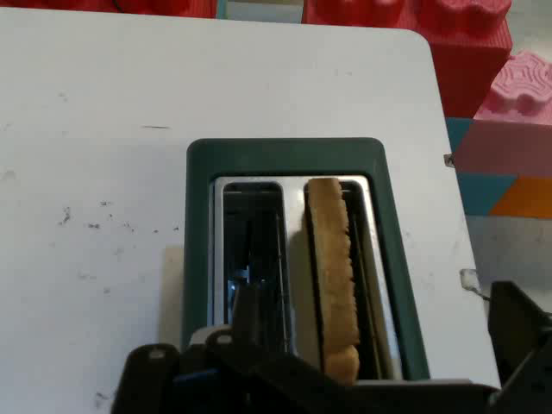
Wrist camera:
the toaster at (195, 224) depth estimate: 29.3 cm
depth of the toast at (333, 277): 22.5 cm
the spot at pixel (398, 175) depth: 51.5 cm
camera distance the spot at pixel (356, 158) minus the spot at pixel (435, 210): -17.6 cm
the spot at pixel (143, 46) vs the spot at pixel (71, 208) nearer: The spot at pixel (71, 208)
